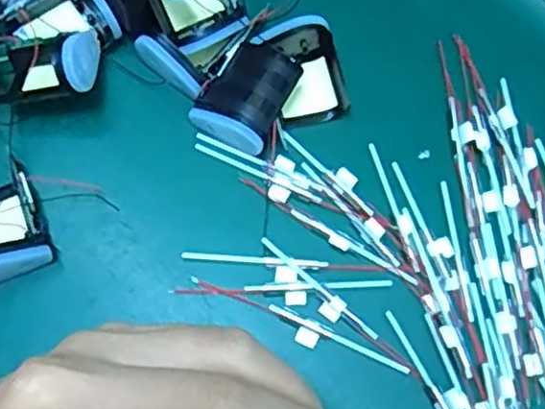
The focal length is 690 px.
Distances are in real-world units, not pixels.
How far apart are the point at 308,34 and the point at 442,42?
0.064 meters

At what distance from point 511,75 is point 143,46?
167 mm

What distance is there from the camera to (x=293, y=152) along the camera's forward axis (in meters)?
0.300

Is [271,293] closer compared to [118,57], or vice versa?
[271,293]

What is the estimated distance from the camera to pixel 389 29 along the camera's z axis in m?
0.324

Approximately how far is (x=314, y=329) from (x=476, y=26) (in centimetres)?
16.3

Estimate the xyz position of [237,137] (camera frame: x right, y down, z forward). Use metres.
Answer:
(-0.015, -0.028, 0.292)

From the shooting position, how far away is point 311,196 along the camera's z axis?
0.295m

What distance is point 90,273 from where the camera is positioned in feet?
0.947

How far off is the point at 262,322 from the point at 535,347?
0.357ft

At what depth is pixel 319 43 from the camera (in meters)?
0.313

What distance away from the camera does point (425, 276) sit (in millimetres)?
283

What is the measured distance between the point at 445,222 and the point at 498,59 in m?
0.086

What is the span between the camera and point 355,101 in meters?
0.313

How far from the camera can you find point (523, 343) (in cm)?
27.5

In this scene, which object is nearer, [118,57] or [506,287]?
[506,287]

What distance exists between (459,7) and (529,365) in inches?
6.58

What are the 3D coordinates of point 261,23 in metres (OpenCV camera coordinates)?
(-0.005, -0.081, 0.309)

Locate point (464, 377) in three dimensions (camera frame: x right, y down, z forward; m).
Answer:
(0.075, 0.067, 0.269)

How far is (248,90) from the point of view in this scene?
298 mm
